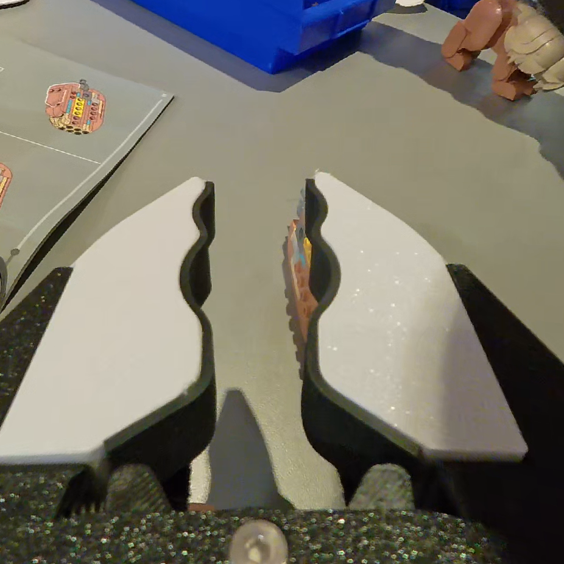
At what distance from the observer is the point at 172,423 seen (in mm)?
72

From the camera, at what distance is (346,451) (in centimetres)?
7.6

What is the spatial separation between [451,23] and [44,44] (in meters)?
0.474

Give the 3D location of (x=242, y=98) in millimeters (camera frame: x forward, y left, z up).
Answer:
(336, 29, 133)

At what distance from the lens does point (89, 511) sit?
69 millimetres

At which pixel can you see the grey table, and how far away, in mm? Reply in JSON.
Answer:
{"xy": [374, 139], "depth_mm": 343}

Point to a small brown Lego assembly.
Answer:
[298, 271]

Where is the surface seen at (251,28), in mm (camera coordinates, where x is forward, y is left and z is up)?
(347, 23, 192)

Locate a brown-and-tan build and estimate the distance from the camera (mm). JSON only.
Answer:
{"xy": [520, 50], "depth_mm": 409}

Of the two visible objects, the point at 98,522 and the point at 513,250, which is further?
the point at 513,250

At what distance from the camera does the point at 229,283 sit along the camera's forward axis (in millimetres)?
225

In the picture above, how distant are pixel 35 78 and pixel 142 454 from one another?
0.295 meters

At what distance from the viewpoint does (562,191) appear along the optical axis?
0.359 m

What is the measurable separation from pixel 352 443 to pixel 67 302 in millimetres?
53

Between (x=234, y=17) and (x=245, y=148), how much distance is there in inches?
5.07

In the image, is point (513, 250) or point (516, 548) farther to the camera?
point (513, 250)

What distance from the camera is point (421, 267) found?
0.313 ft

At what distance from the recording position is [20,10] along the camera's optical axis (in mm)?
340

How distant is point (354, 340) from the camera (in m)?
0.081
